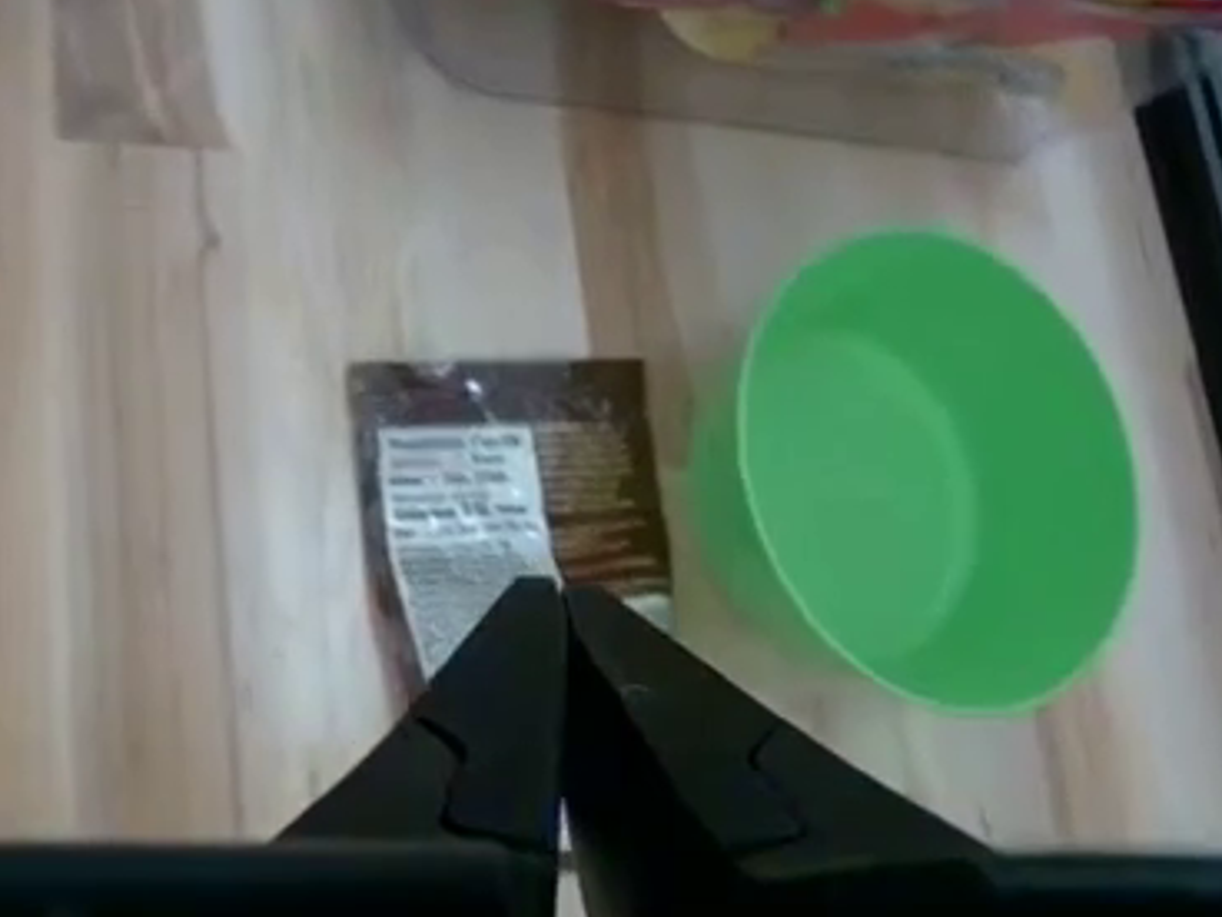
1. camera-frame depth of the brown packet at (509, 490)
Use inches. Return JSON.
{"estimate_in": 10.6}
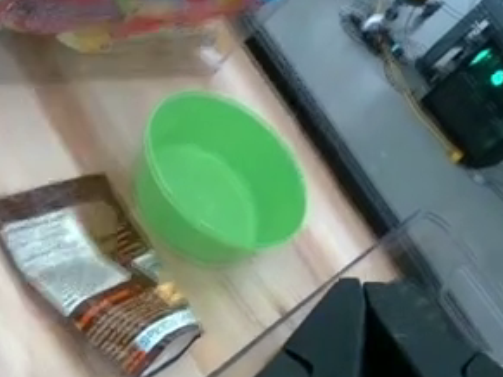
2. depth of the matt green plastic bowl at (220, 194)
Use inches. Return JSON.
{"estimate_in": 15.9}
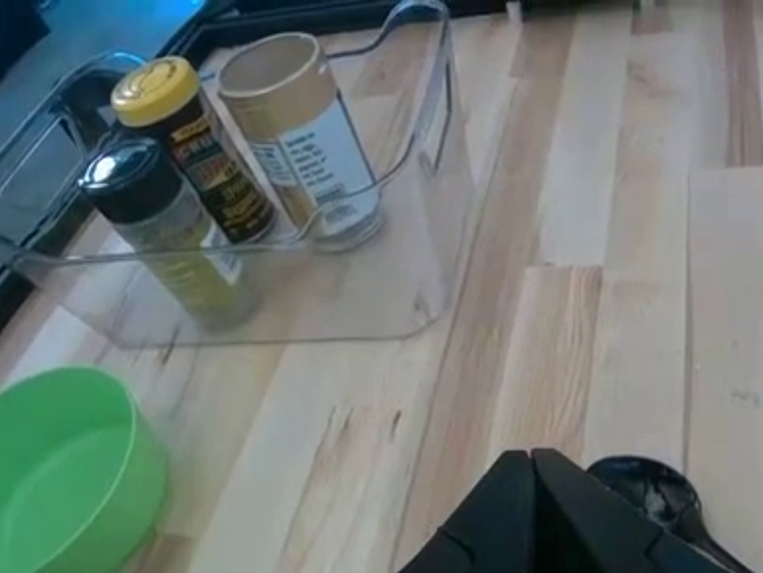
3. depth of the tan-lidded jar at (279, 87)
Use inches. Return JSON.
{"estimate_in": 12.5}
